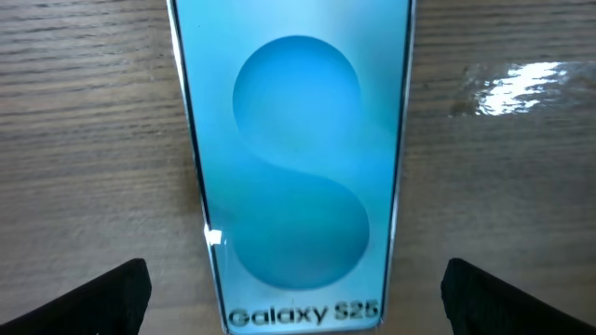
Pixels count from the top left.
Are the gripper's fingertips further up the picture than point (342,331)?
yes
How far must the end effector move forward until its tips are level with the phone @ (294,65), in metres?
0.026 metres
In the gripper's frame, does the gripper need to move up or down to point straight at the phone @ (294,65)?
up
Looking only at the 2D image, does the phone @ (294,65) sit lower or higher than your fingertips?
higher
